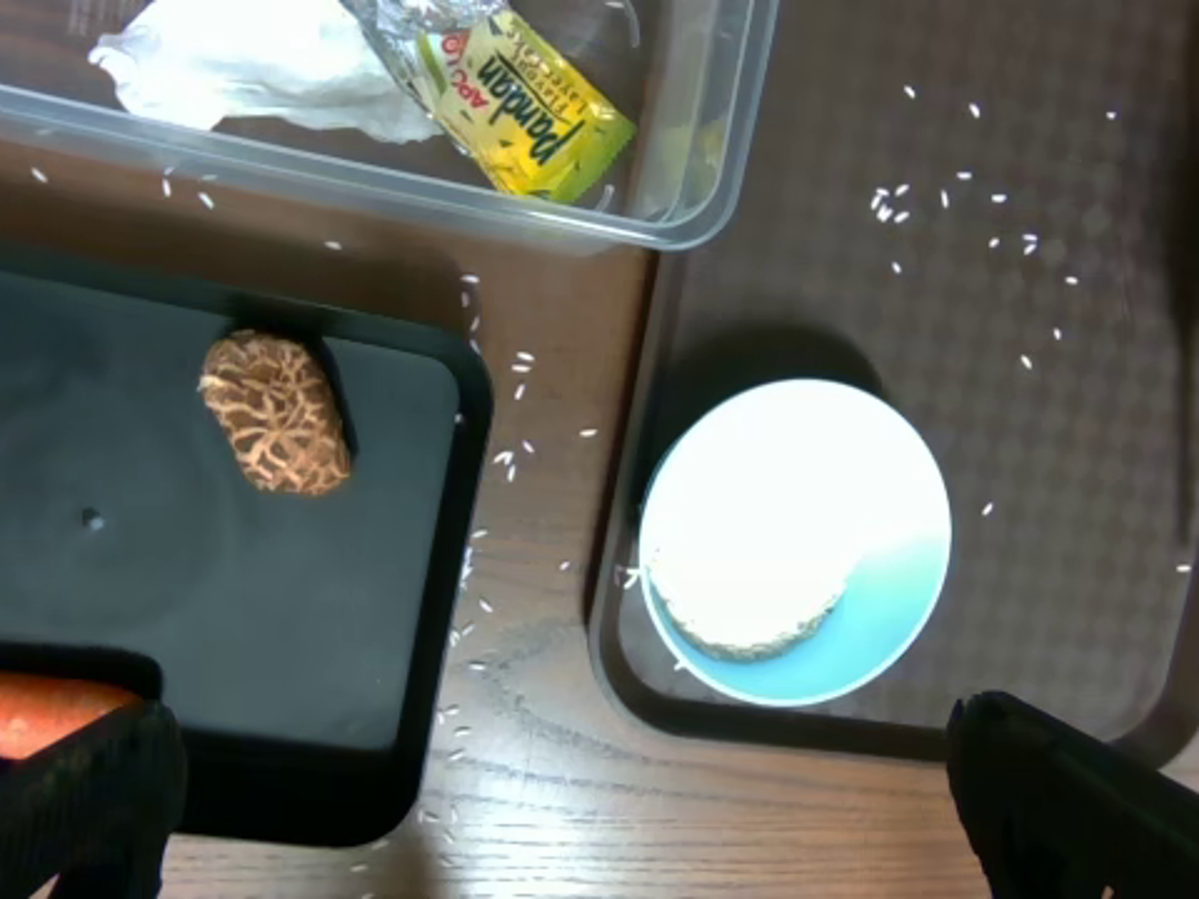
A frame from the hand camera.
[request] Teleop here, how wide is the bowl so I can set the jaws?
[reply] Approx. 11.6 cm
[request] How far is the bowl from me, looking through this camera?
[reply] Approx. 32.1 cm
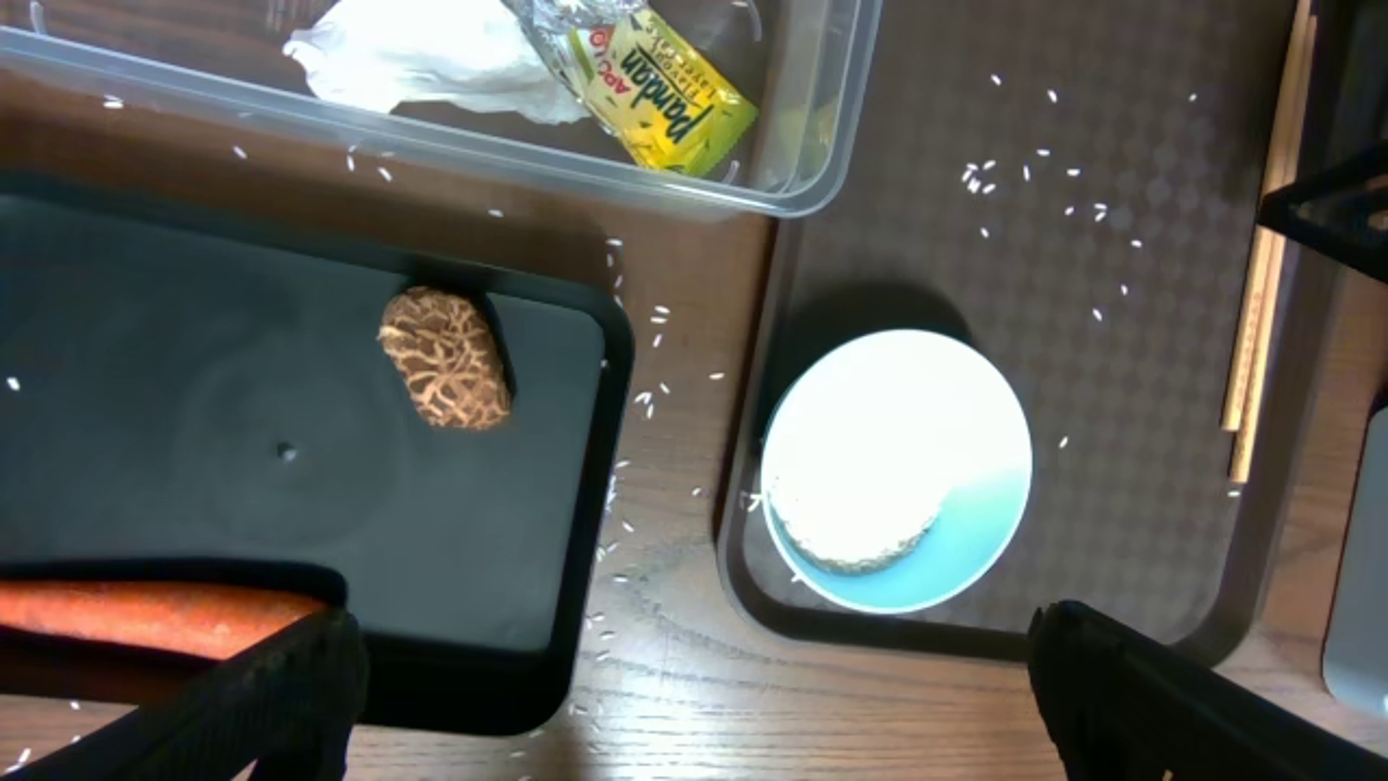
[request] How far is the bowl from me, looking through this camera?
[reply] Approx. 32.2 cm
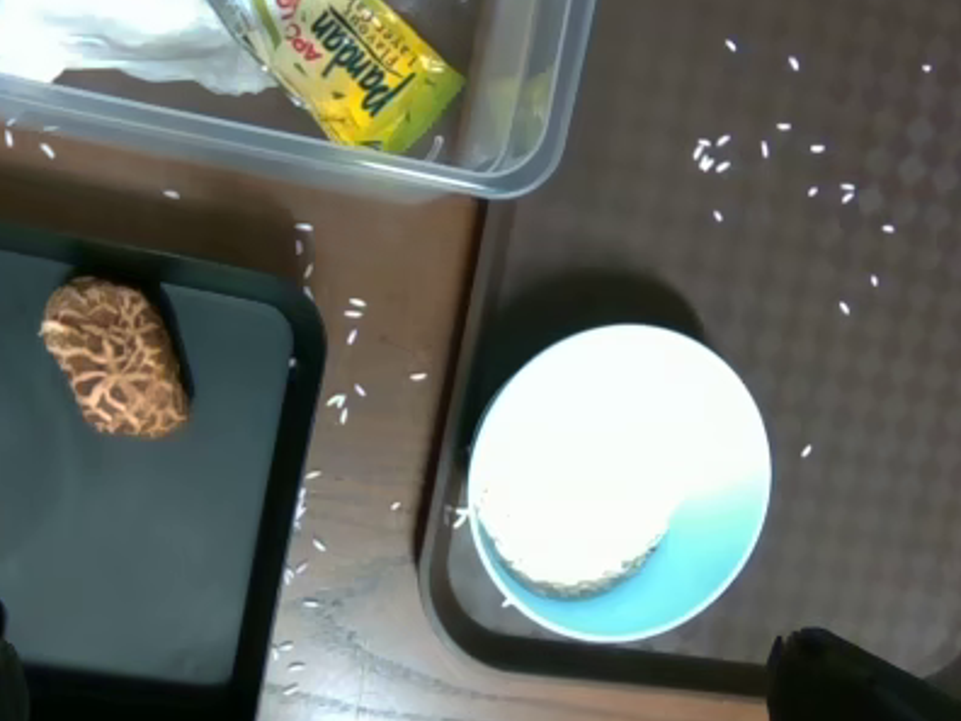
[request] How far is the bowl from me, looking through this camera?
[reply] Approx. 32.0 cm
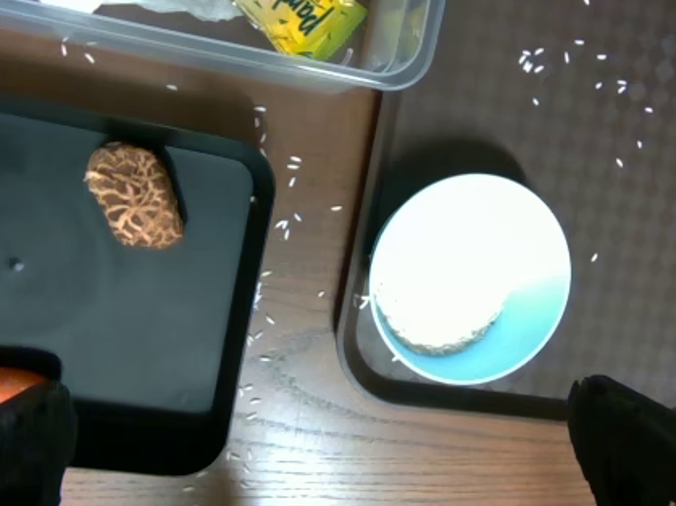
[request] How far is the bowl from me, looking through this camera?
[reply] Approx. 31.7 cm
